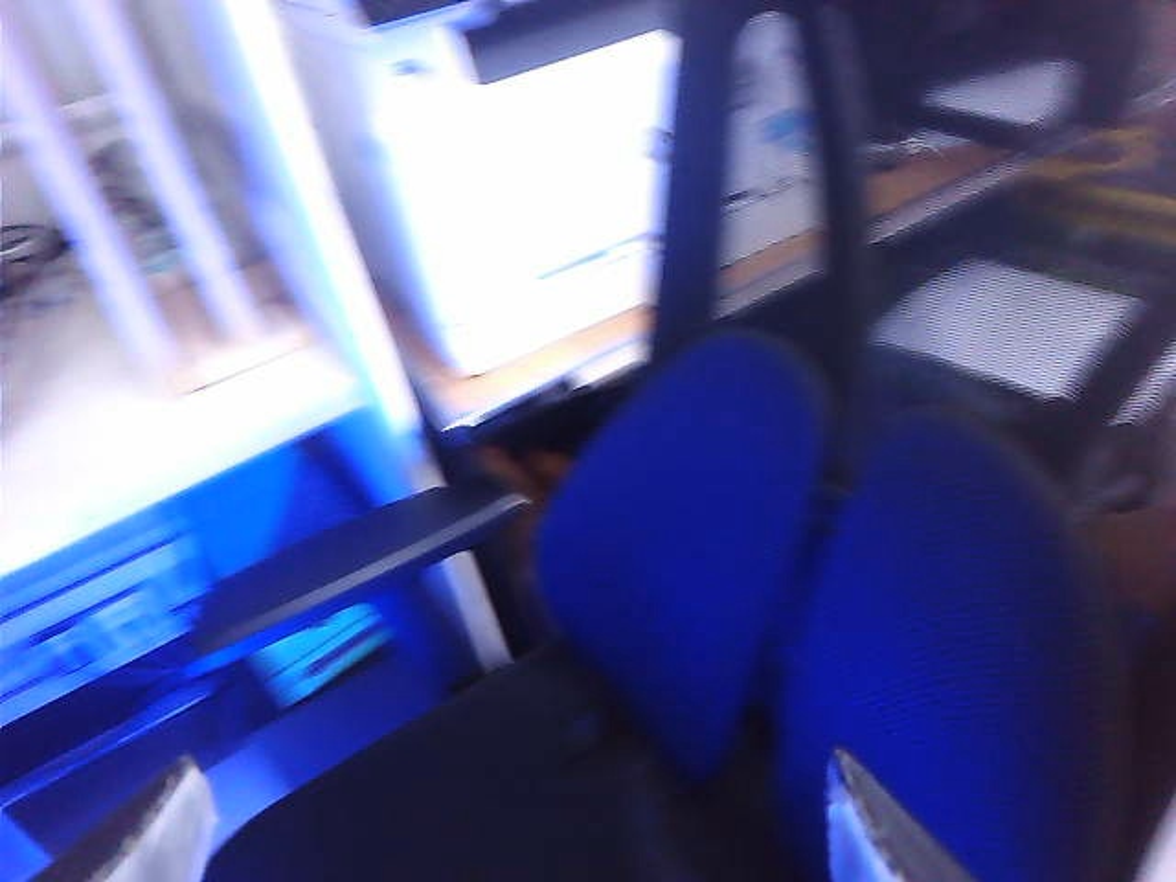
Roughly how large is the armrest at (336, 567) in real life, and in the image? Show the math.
Physical size ~ 25.0 cm
Endpoints: (191, 637), (501, 489)
Apparent size = sqrt((501 - 191)**2 + (637 - 489)**2) = 344 px
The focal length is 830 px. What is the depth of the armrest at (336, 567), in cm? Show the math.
Depth = focal length * physical size / apparent size = 830 * 25.0 / 344 = 60.3 cm
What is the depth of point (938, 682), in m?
0.362
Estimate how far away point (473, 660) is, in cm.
77.7
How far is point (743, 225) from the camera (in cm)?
78.1
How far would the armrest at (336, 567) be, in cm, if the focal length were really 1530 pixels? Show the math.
Depth = focal length * physical size / apparent size = 1530 * 25.0 / 344 = 111.2 cm
